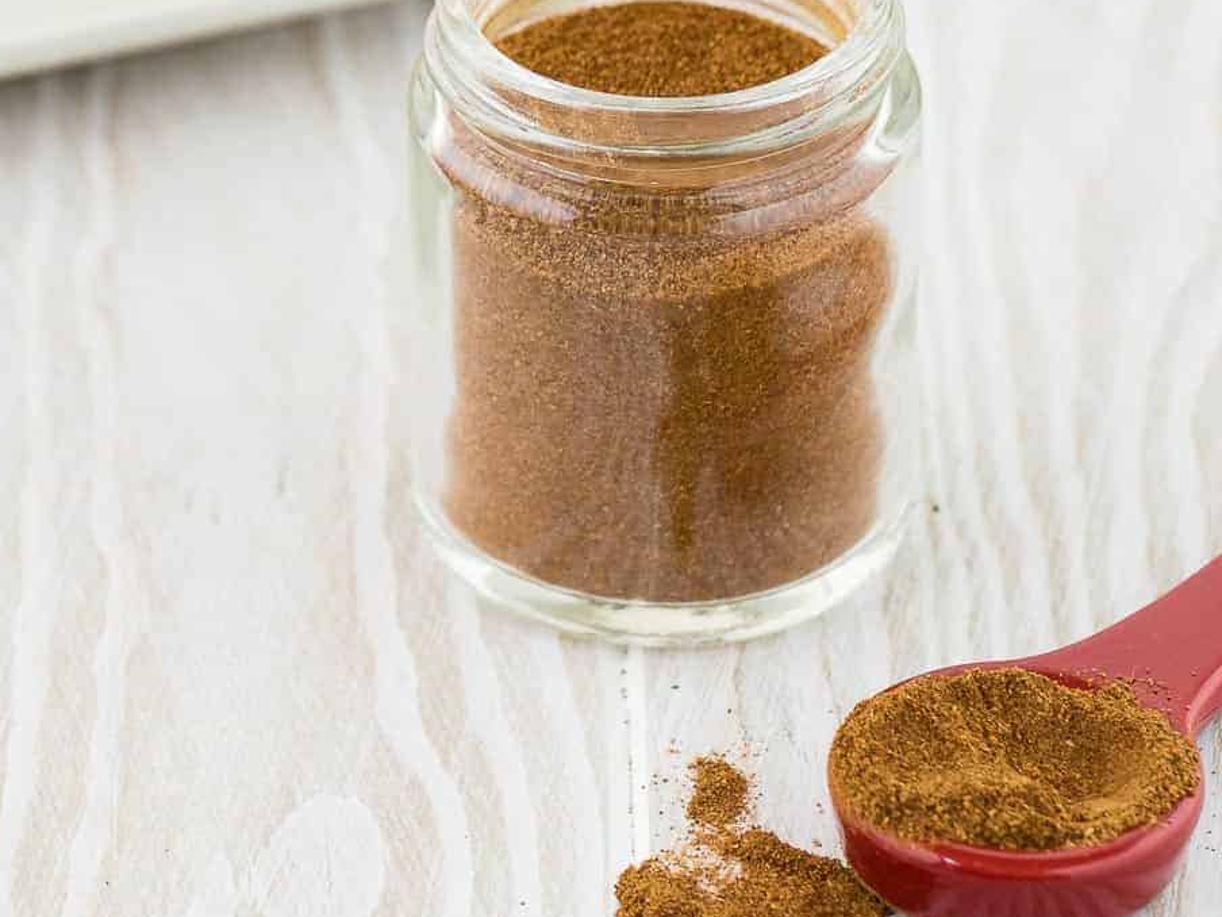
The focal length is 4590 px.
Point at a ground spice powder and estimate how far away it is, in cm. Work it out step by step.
Pixel: (664, 334)
Endpoints: (650, 3), (673, 598)
Apparent span = √((673 - 650)² + (598 - 3)²) = 595 px
Physical span ≈ 6.4 cm
Depth = focal length × physical span / apparent span = 4590 × 6.4 / 595 = 49.4 cm
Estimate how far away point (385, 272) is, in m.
0.573
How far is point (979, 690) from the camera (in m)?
0.476
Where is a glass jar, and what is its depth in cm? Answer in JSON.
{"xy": [667, 276], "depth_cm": 48.3}
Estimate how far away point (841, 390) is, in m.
0.499
